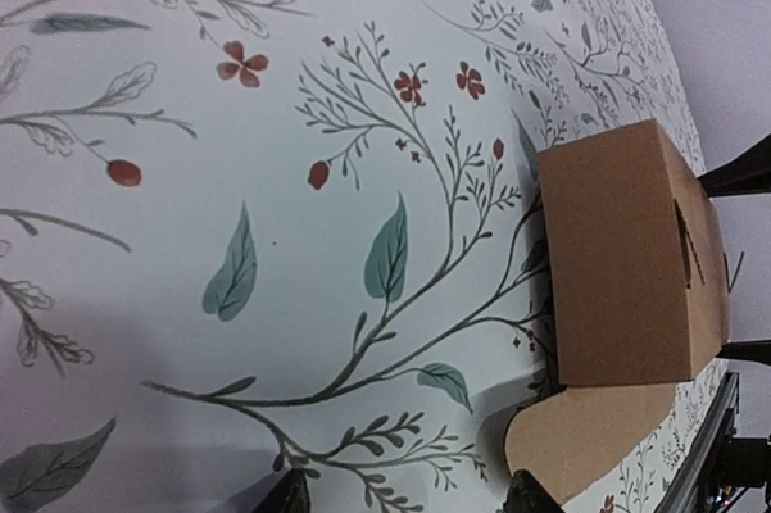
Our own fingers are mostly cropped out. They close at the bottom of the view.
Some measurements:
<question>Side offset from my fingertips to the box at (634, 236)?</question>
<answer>7.7 centimeters right, approximately.</answer>
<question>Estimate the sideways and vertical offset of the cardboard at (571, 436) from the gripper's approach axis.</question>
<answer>Move 6.5 centimeters right and 4.0 centimeters down.</answer>
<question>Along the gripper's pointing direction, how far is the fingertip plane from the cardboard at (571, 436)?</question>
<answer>About 5.3 centimeters, forward only.</answer>
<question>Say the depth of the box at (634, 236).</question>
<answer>Roughly 13.6 centimeters.</answer>
